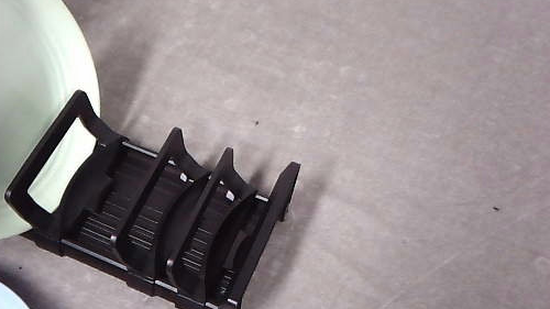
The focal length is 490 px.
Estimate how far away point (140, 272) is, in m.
0.372
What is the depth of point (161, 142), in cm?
45.4
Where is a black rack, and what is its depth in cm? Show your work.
Position in the image: (169, 225)
Edges: (35, 147), (263, 247)
Size in the image = sqrt((263 - 35)^2 + (247 - 147)^2) = 249 px
Real size: about 18.0 cm
Depth = focal length * real size / size in the image = 490 * 18.0 / 249 = 35.4 cm
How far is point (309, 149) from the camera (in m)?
0.452
